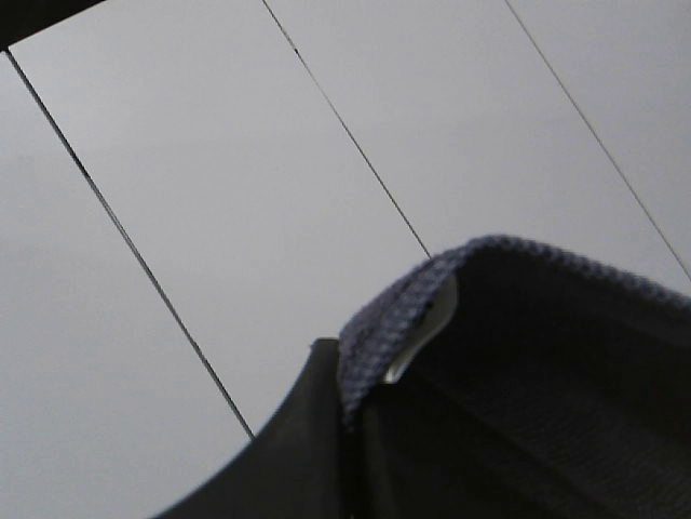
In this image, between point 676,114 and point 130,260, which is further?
point 676,114

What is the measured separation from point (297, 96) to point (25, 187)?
383 millimetres

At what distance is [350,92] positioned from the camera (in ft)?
2.68

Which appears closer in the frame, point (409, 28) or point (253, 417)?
point (253, 417)

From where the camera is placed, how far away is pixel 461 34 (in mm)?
877

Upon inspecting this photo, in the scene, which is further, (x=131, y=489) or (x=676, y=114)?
(x=676, y=114)

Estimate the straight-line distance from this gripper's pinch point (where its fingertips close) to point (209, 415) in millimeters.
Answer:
637

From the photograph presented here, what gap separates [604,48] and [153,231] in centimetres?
80.8

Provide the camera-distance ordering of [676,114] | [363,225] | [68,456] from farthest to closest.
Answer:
[676,114] → [363,225] → [68,456]

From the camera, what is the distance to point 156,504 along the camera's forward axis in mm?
670

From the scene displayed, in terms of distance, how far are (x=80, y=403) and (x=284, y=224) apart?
343 millimetres

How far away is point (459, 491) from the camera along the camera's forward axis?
64 mm

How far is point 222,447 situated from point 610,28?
92.8 centimetres

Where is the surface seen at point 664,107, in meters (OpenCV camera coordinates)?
(0.566, -0.226, 0.948)

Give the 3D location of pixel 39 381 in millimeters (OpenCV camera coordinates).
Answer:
(-373, 178, 660)

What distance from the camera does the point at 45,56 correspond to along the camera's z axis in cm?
72.0

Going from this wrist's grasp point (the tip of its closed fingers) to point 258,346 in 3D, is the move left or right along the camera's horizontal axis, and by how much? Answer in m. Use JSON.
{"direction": "left", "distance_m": 0.116}

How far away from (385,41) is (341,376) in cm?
81.8

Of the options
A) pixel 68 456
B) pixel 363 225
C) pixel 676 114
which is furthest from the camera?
pixel 676 114

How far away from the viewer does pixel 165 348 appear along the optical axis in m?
0.70

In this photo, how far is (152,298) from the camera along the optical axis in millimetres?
704

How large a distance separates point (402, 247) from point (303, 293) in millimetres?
165

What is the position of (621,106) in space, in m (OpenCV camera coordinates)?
(0.479, -0.223, 0.928)

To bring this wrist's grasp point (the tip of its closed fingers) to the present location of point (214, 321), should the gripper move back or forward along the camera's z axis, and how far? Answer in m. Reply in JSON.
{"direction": "forward", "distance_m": 0.597}

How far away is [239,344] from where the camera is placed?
722 millimetres

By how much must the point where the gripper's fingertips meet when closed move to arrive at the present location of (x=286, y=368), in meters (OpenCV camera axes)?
(-0.078, 0.150, 0.612)

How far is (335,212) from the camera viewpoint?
782 mm
